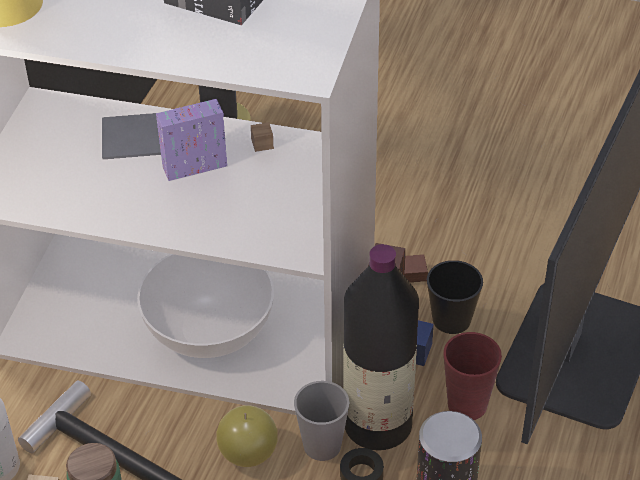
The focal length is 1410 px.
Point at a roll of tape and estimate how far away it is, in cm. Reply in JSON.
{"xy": [361, 458], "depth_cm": 175.9}
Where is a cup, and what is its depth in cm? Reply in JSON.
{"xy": [474, 362], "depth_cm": 181.2}
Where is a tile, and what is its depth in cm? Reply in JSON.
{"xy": [130, 136], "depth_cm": 179.2}
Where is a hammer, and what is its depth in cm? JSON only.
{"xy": [86, 434], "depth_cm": 177.5}
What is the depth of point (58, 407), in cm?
180.4
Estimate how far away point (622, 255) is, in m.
2.018
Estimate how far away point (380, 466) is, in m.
1.742
